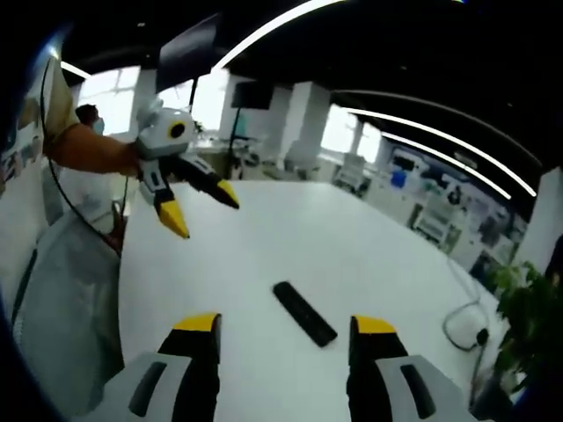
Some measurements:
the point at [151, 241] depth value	36.5 cm
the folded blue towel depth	folded blue towel not found
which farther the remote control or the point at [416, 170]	the point at [416, 170]
